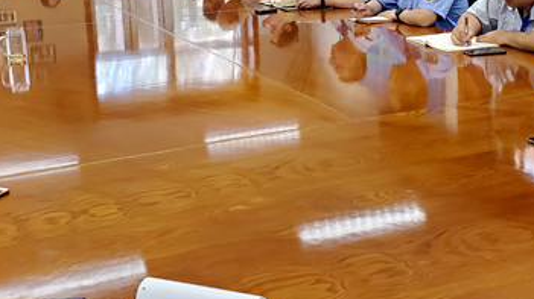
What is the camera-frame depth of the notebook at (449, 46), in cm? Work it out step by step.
Edge pixels: (408, 37), (504, 51)
True size across the line of sight ≈ 43.7 cm
Size in the image = √((504 − 408)² + (51 − 37)²) = 97 px
Focal length ≈ 800 px
Depth = focal length × true size / size in the image = 800 × 43.7 / 97 = 360.4 cm
